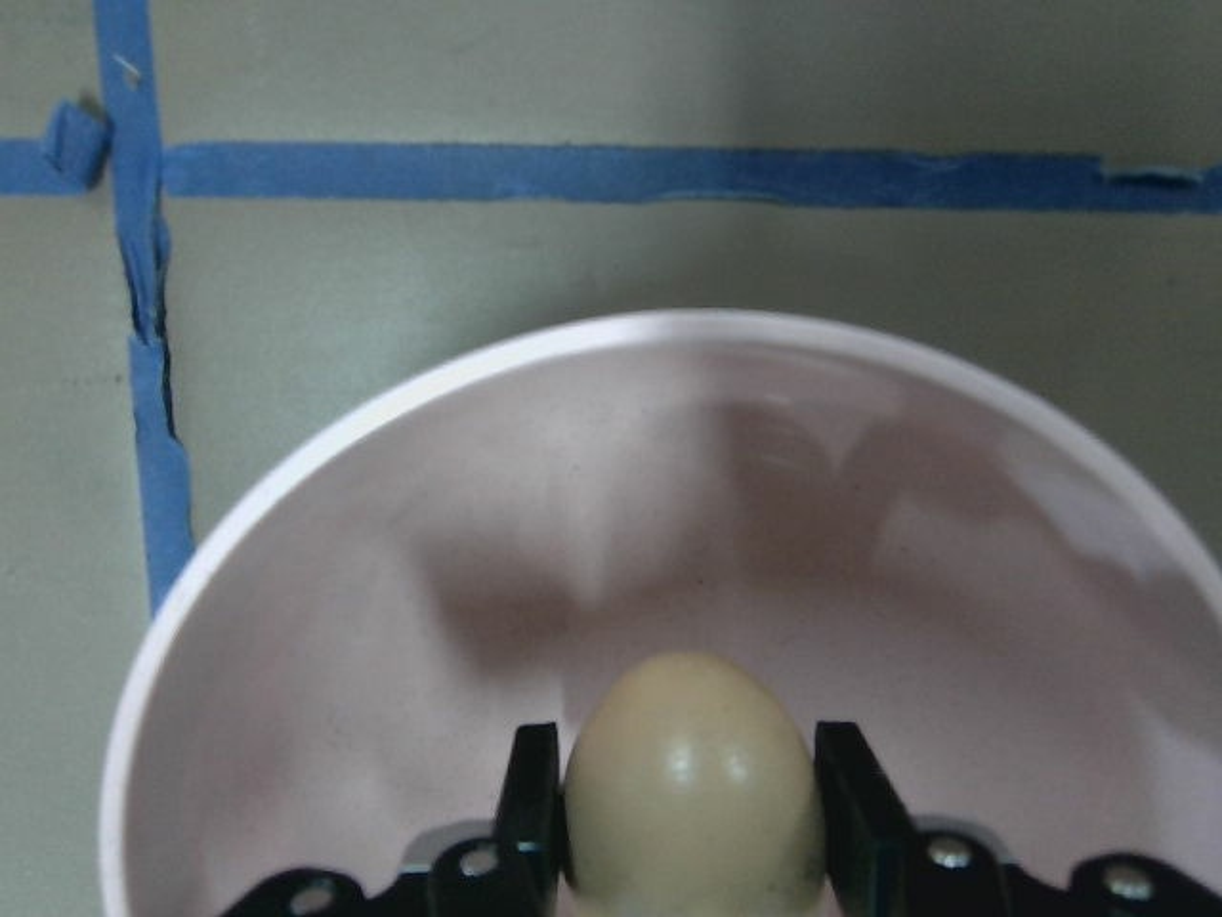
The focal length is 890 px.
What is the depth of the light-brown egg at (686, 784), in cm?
14.1
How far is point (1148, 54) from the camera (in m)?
0.157
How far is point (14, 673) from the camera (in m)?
0.183
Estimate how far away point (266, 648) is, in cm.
16.2
